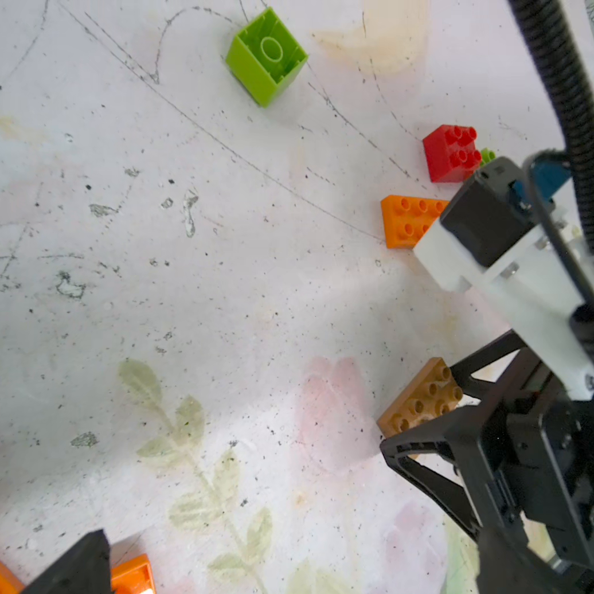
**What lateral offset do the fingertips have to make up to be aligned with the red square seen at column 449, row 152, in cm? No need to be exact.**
11 cm to the right

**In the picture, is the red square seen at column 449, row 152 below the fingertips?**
no

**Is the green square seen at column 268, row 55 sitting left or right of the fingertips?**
left

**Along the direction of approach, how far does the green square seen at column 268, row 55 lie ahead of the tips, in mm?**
about 189 mm

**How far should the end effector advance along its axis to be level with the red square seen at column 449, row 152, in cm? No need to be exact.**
about 24 cm

